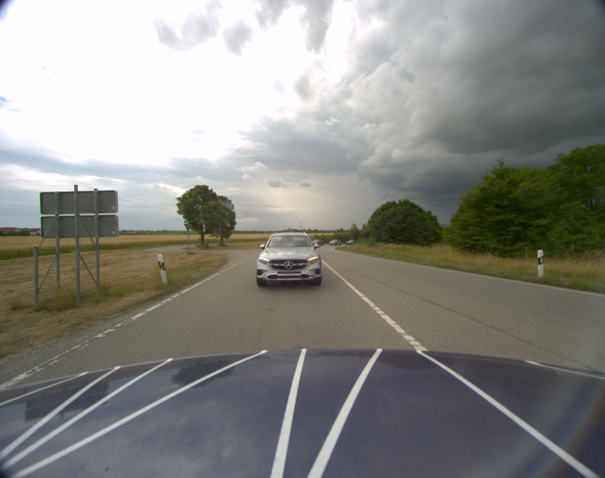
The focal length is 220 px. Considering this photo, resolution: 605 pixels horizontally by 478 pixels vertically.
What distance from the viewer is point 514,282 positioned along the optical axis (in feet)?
25.5

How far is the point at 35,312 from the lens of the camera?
17.1ft

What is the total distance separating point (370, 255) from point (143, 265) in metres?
18.1

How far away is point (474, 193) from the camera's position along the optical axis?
14927mm

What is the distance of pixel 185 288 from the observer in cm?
707

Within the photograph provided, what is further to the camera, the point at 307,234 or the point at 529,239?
the point at 307,234

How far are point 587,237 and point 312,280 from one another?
53.1 ft

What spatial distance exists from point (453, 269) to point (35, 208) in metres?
14.9

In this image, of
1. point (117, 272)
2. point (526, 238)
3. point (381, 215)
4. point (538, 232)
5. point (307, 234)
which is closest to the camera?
point (117, 272)

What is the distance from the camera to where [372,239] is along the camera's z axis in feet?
115

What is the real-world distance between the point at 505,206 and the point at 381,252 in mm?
11409

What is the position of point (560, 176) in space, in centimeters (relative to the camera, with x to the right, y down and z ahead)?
(1922, -464, 1641)

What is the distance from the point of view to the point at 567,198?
619 inches

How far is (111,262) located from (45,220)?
1130cm

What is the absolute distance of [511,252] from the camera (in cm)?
1381

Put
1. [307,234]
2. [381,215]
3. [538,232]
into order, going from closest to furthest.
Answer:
[538,232] < [381,215] < [307,234]

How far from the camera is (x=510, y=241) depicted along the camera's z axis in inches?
575

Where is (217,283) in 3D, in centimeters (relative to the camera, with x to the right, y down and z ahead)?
(-299, 155, 783)

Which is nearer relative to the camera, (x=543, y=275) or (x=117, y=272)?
(x=543, y=275)

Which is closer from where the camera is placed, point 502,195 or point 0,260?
point 502,195

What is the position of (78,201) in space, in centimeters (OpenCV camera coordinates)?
(-588, -98, 589)

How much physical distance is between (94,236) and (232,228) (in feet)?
100

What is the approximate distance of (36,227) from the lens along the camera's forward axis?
595 centimetres
